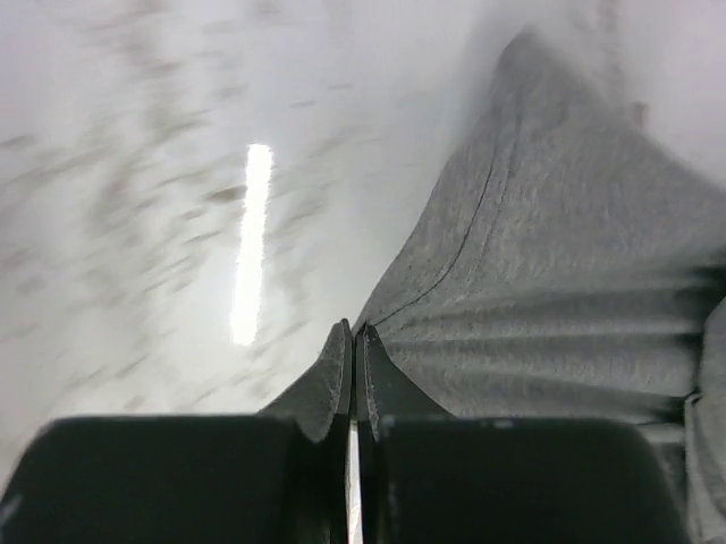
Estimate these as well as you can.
In this photo, of the point at (74, 385) and the grey t-shirt located at (567, 283), the more distant one is the point at (74, 385).
The distance between the lens and the point at (701, 443) is 27.6 centimetres.
The point at (574, 111) lies at roughly 24.2 centimetres from the camera.
The depth of the point at (396, 289) is 27.2 centimetres.
The distance between the lens and the point at (452, 362) is 27.2 centimetres.
The point at (294, 271) lies at roughly 27.7 centimetres from the camera.
From the viewpoint of this photo, the point at (119, 205) is 27.0 centimetres away.
The direct distance between the grey t-shirt located at (567, 283) and the point at (396, 289) works out to 10.1 centimetres.
